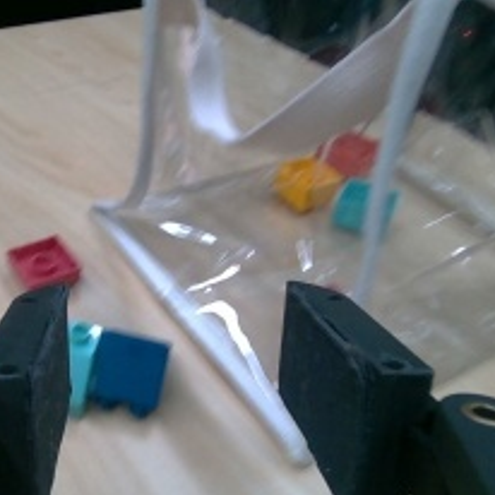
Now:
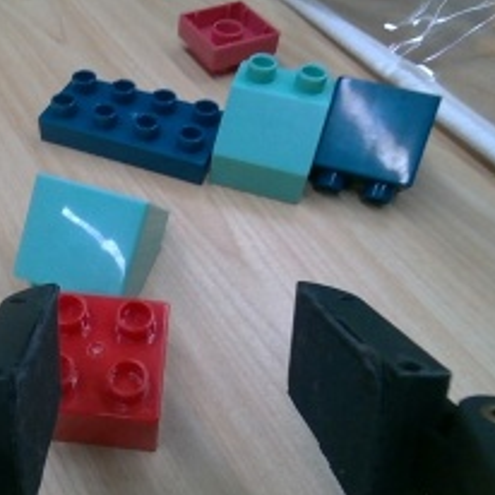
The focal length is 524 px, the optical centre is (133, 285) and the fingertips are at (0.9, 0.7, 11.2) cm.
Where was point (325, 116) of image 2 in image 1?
[92, 358]
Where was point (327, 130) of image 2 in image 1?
[96, 369]
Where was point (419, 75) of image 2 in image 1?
[186, 298]
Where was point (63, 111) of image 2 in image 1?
out of view
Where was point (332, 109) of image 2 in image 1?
[97, 353]
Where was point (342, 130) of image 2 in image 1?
[106, 369]
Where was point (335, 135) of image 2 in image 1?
[101, 372]
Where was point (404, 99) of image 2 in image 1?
[147, 347]
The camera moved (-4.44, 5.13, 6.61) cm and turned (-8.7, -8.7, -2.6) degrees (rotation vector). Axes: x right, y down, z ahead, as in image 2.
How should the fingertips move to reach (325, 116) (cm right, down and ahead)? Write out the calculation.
Match in image 1: (92, 358)
Lens distortion: small
With the camera's turn undone = (92, 358) rotated by (8.7, 8.7, 2.6) degrees = (170, 278)
Parallax in y = 278 - 116 = 162 px
Pixels from centre = 278 - 285 = -7 px
Depth = (focal length * move down - pixels from centre * move ahead) / parallax = (524 * 5.13 - (-7) * 6.61) / 162 = (2688.12 - (-46.27)) / 162 = 2734.39 / 162 = 16.9 cm
Right of the camera = (x - centre x) * depth / focal length = (325 - 133) * 16.9 / 524 = 6.2 cm
Down from the camera = (y - centre y) * depth / focal length = (116 - 285) * 16.9 / 524 = -5.5 cm
From the fingertips = (right, down, depth) - fingertips = (6.2, -5.5, 16.9) - (0.9, 0.7, 11.2) = (5.3, -6.2, 5.7) cm
Between the fingers? no
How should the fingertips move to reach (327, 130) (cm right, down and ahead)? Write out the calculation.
Match in image 1: (96, 369)
Lens distortion: small
With the camera's turn undone = (96, 369) rotated by (8.7, 8.7, 2.6) degrees = (174, 289)
Parallax in y = 289 - 130 = 159 px
Pixels from centre = 289 - 285 = 4 px
Depth = (focal length * move down - pixels from centre * move ahead) / parallax = (524 * 5.13 - 4 * 6.61) / 159 = (2688.12 - 26.44) / 159 = 2661.68 / 159 = 16.7 cm
Right of the camera = (x - centre x) * depth / focal length = (327 - 133) * 16.7 / 524 = 6.2 cm
Down from the camera = (y - centre y) * depth / focal length = (130 - 285) * 16.7 / 524 = -4.9 cm
From the fingertips = (right, down, depth) - fingertips = (6.2, -4.9, 16.7) - (0.9, 0.7, 11.2) = (5.3, -5.6, 5.5) cm
Between the fingers? no
